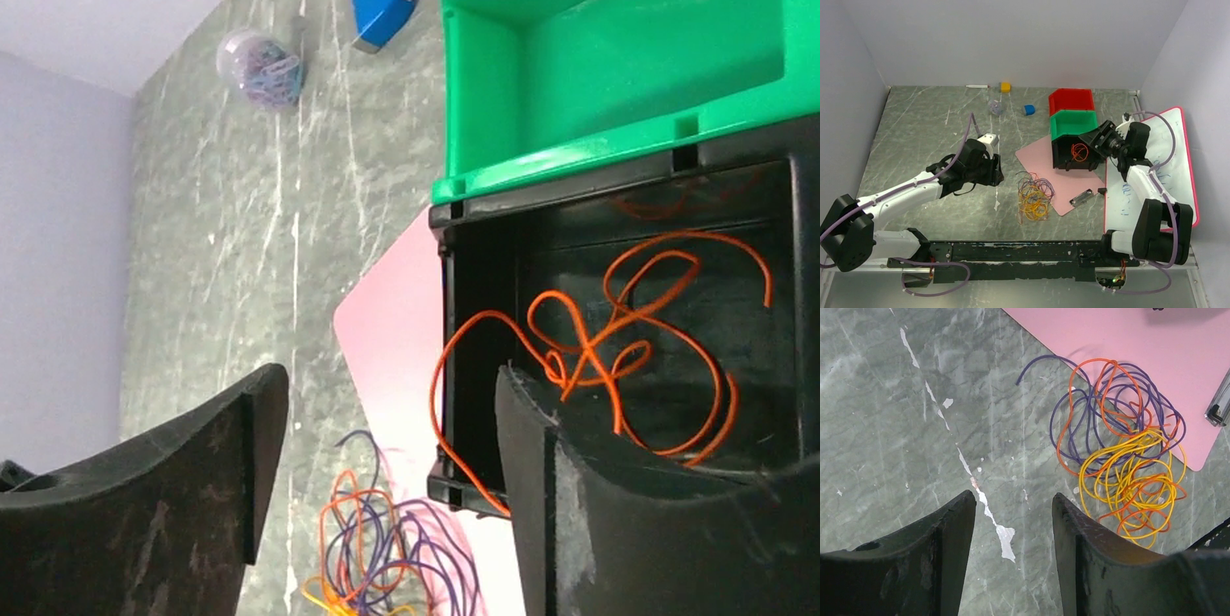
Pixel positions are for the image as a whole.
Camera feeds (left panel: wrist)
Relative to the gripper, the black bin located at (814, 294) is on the right.
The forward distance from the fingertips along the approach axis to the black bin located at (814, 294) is 1.0 centimetres.
